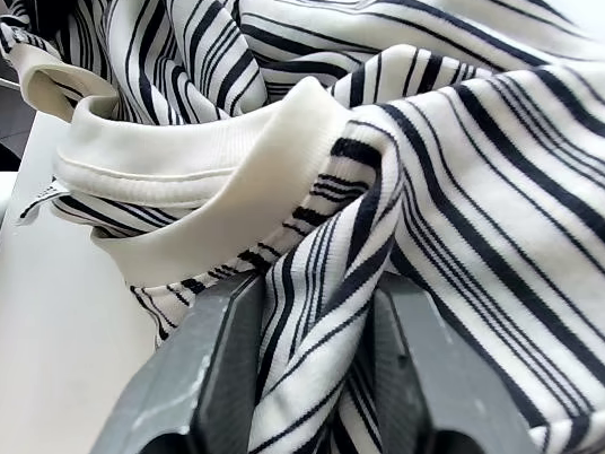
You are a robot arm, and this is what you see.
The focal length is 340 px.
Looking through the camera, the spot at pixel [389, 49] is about 10 cm away.
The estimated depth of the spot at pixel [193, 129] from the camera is 10 cm.
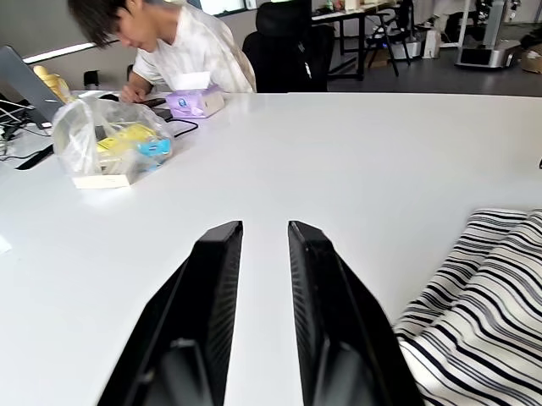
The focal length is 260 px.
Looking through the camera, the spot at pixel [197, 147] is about 54 cm away.
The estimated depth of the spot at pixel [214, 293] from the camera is 6 cm.
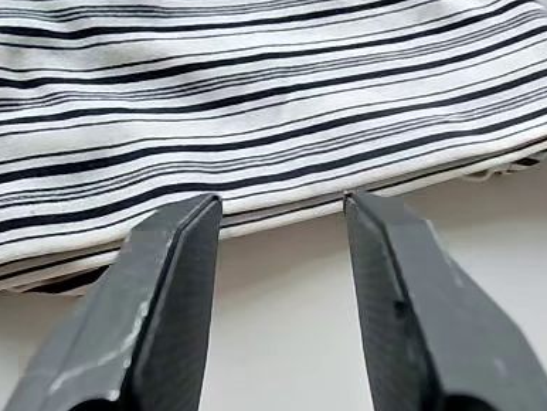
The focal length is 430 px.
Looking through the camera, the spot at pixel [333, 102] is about 18 cm away.
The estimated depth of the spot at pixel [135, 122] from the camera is 16 cm.
